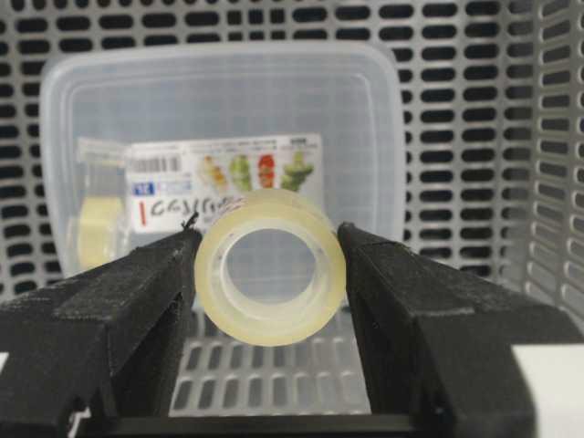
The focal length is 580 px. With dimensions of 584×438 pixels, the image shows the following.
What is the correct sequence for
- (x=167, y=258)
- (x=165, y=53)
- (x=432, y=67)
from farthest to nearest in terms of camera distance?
1. (x=432, y=67)
2. (x=165, y=53)
3. (x=167, y=258)

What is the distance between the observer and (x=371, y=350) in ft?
0.43

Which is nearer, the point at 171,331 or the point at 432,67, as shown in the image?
the point at 171,331

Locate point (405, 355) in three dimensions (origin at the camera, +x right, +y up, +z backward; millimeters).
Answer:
(21, -24, -99)

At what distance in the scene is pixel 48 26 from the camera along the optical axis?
1.292ft

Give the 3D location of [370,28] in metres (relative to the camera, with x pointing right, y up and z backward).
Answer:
(0.061, 0.127, -0.396)

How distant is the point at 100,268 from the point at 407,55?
33.2cm

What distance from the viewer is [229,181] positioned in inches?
13.37

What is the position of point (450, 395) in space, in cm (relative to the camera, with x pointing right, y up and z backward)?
(2.3, -2.5, -7.9)

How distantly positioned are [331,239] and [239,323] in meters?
0.03

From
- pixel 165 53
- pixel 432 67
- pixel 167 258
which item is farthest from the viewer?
pixel 432 67

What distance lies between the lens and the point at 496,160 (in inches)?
16.31

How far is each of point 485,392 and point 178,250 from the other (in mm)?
84

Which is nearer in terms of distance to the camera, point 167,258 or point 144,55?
point 167,258

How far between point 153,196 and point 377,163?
132mm

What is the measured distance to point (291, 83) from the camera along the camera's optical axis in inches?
13.06

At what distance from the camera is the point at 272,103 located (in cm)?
33.3

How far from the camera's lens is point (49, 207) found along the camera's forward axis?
337 millimetres

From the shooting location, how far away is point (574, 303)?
14.28 inches

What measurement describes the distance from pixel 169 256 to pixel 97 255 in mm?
193

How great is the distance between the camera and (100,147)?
304 mm

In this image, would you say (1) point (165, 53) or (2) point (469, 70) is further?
(2) point (469, 70)

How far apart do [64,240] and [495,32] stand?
0.32 meters
